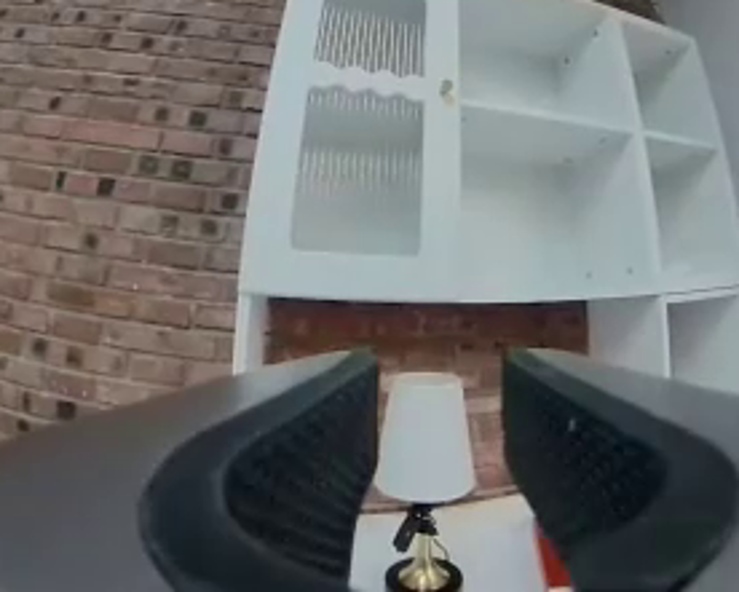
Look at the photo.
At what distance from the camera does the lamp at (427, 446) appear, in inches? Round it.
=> 25
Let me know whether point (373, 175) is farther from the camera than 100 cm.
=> No.
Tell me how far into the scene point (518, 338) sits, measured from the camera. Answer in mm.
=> 938
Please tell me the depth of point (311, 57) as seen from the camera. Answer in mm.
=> 545
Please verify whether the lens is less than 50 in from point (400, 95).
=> Yes.
